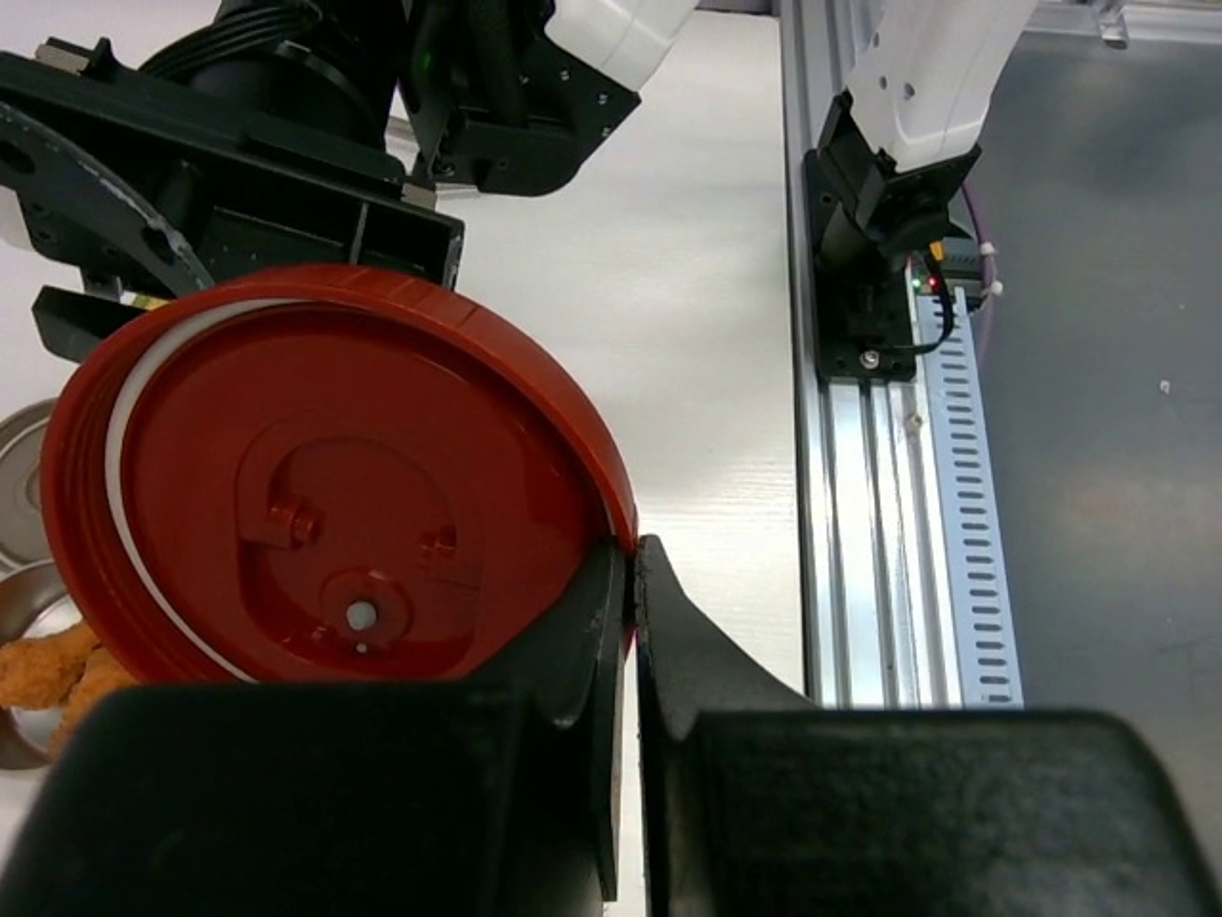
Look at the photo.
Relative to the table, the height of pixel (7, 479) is 1.7 centimetres.
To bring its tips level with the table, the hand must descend 32.3 centimetres.
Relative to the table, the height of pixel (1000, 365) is 0.0 centimetres.
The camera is 47.0 centimetres above the table.
